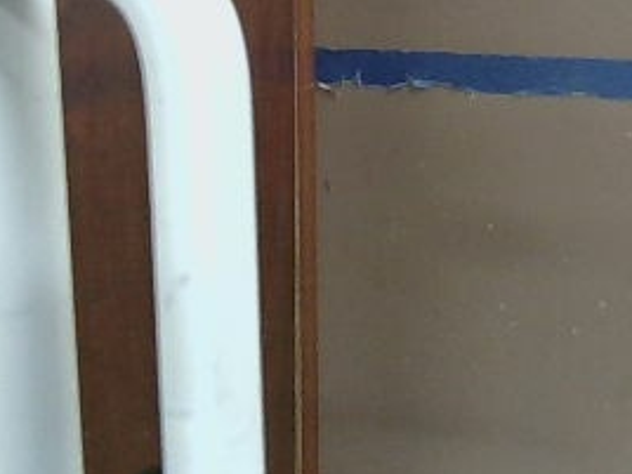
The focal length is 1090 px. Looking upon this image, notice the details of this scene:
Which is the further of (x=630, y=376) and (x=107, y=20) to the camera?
(x=630, y=376)

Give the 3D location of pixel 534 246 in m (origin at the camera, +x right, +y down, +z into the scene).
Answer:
(0.055, 0.002, 0.274)

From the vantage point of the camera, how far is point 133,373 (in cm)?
19.2

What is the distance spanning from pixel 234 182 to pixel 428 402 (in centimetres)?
17.0

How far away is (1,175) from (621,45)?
0.16 meters

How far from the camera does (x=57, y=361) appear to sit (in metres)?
0.15

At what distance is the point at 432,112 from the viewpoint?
0.28 meters

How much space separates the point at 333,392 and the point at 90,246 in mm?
140

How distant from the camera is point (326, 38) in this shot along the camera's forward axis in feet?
0.93

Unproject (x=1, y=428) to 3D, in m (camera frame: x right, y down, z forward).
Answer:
(-0.041, 0.025, 0.147)

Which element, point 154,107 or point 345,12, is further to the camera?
point 345,12

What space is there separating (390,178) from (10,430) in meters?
0.15

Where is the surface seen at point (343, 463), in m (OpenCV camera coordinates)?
(0.008, 0.061, 0.308)

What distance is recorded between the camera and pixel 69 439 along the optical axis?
0.15m

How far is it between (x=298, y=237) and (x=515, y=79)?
0.226ft

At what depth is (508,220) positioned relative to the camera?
275 millimetres

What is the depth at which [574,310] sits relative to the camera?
0.27m

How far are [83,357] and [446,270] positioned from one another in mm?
128

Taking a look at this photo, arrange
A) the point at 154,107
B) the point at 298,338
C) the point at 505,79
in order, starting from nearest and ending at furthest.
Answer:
the point at 154,107 → the point at 505,79 → the point at 298,338

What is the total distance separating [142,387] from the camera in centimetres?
19.5

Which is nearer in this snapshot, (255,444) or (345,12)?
(255,444)

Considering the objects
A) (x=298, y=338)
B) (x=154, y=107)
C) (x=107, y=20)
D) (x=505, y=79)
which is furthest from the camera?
(x=298, y=338)

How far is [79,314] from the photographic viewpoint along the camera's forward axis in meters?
0.18
